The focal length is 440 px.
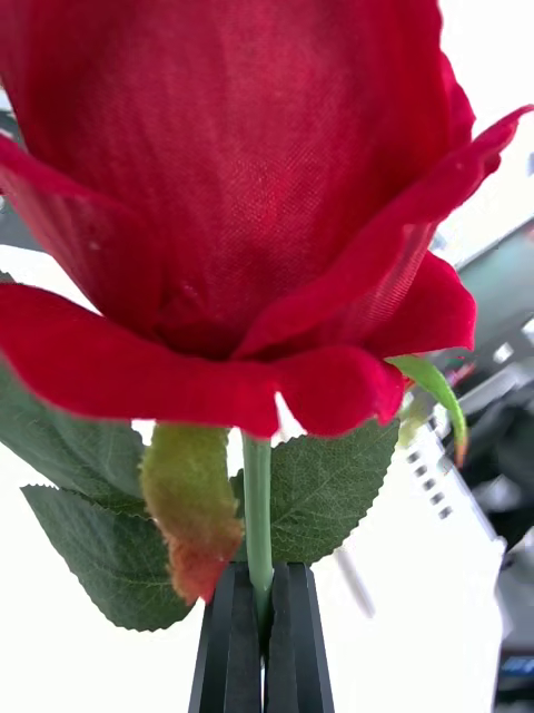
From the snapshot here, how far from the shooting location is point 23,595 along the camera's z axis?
0.917ft

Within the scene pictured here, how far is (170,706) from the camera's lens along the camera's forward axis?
1.014 ft

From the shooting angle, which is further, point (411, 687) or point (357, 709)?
point (411, 687)

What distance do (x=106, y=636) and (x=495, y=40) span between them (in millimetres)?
3040

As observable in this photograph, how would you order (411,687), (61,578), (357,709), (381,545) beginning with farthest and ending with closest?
(381,545), (411,687), (357,709), (61,578)

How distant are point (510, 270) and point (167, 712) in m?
4.011

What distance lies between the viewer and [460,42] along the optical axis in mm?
2260

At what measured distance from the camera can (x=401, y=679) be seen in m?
0.522

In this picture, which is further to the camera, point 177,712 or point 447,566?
point 447,566

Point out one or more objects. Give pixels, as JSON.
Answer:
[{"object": "red flower", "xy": [223, 201]}]

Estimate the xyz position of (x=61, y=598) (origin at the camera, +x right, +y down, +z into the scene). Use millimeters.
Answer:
(-139, 166, 295)

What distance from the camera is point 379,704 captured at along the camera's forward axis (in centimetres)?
46.9

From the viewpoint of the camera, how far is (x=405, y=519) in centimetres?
74.0

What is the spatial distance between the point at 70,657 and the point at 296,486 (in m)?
0.263

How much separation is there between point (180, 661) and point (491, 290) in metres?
4.023

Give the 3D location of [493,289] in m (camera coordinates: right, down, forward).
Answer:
(1.960, -0.581, 3.717)

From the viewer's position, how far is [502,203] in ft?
10.986

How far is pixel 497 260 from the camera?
3.633 metres
